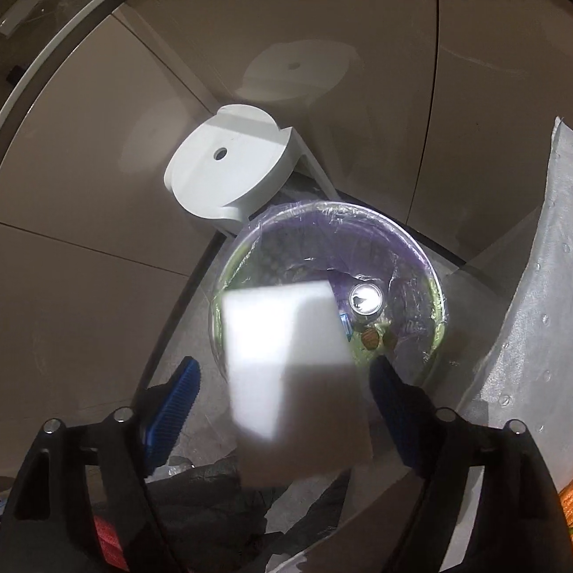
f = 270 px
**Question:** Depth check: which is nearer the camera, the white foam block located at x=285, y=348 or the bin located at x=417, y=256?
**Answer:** the white foam block

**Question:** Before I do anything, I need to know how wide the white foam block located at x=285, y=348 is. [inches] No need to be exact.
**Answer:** 2 in

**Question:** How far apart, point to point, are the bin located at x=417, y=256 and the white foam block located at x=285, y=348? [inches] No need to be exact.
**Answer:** 8 in

